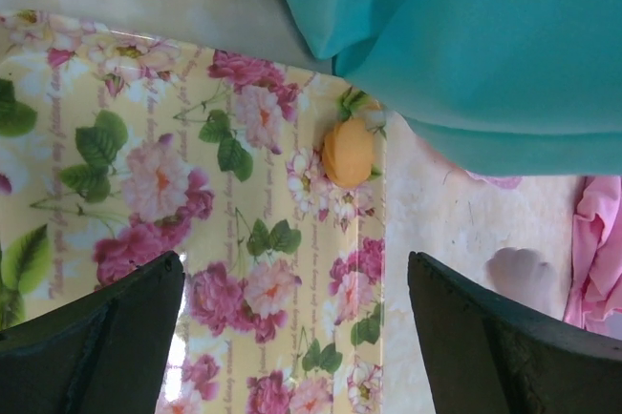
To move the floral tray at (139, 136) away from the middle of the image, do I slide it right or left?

left

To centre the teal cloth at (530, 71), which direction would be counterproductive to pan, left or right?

left

